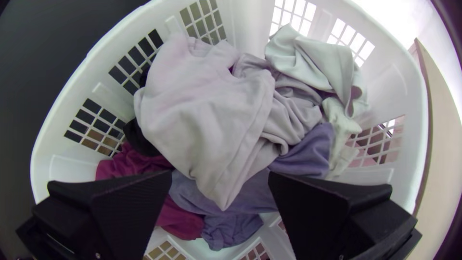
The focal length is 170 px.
- width of the cloth at pixel column 202, row 108 in scene: 12.7 centimeters
- the white plastic laundry basket at pixel column 81, row 136 distance from viewpoint: 20.5 centimeters
- depth reading for the cloth at pixel column 202, row 108: 17.0 centimeters
- the grey garment at pixel column 294, row 116 depth from viewpoint: 18.5 centimeters
